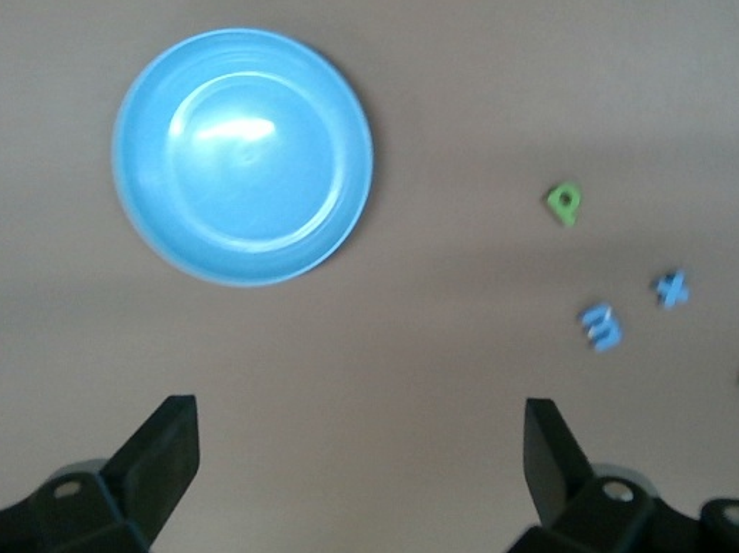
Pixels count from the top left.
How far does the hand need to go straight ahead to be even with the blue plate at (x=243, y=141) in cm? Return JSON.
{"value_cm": 29.0}
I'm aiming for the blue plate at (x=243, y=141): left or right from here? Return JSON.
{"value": "left"}
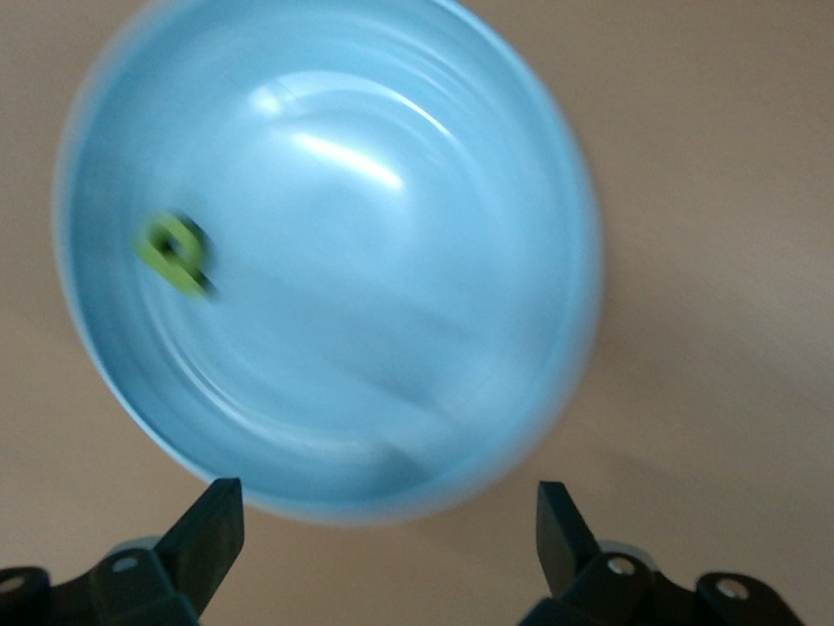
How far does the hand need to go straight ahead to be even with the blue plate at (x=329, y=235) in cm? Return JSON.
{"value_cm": 4.2}
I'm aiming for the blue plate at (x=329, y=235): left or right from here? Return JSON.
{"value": "left"}
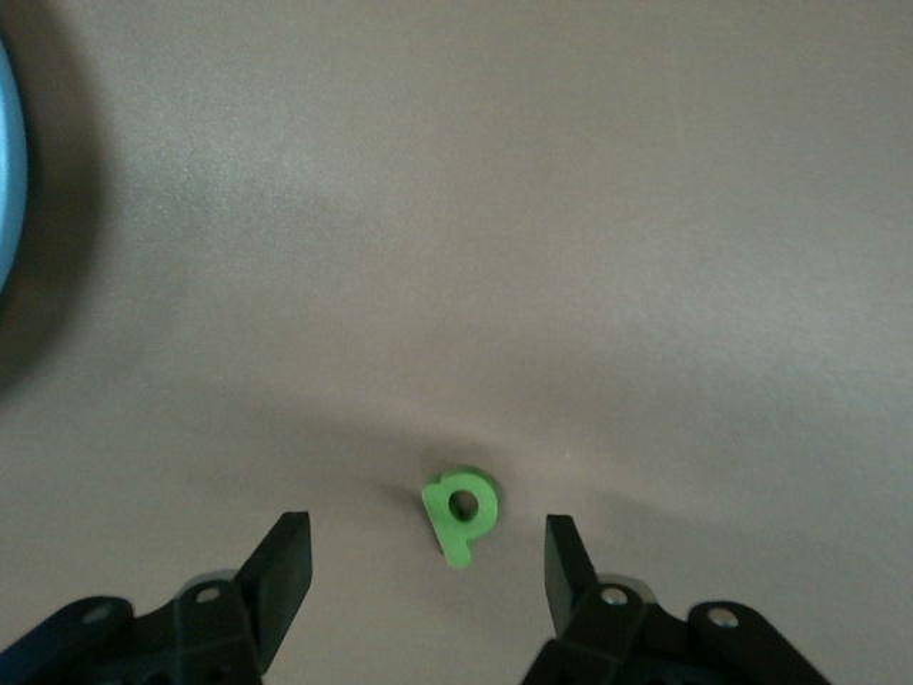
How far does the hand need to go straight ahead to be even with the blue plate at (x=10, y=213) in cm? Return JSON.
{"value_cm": 0.6}
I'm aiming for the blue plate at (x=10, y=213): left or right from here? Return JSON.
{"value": "left"}
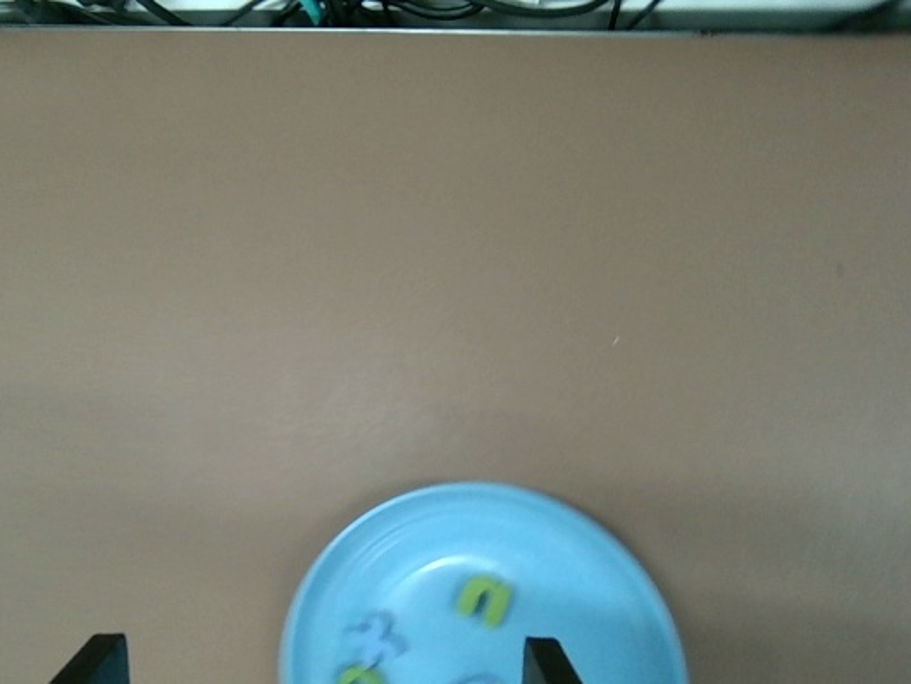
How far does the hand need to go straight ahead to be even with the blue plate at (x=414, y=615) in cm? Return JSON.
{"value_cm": 19.2}
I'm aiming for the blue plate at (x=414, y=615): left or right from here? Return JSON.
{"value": "right"}
